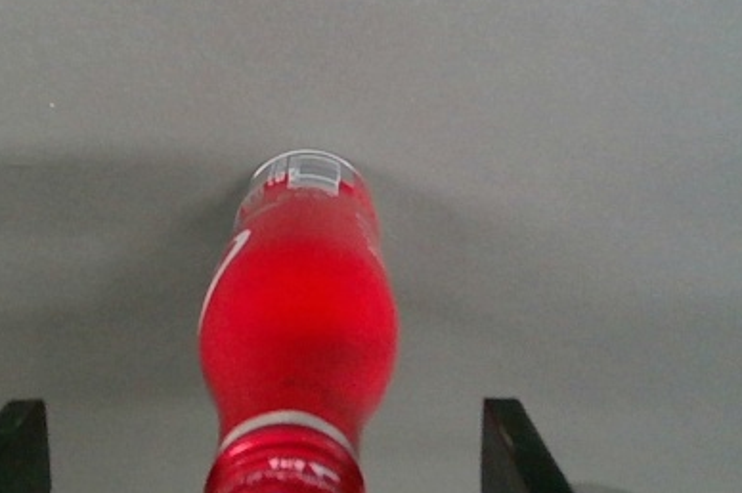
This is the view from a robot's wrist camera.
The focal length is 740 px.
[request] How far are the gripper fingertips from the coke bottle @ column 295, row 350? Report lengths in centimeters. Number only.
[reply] 2
